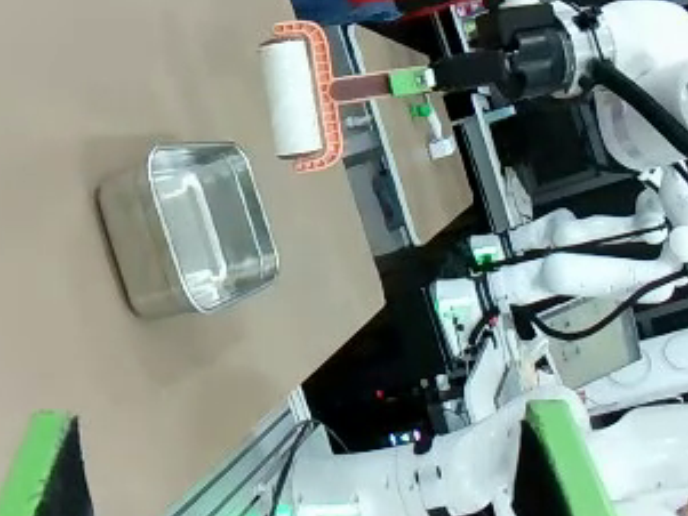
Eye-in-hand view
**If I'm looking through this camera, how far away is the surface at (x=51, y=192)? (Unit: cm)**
The camera sees the surface at (x=51, y=192) at a depth of 53.2 cm.

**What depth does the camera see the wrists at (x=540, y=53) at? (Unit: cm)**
The z-distance from the camera to the wrists at (x=540, y=53) is 72.8 cm.

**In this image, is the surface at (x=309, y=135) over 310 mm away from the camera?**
Yes.

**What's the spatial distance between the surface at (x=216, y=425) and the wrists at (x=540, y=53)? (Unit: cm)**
The direct distance between the surface at (x=216, y=425) and the wrists at (x=540, y=53) works out to 43.3 cm.

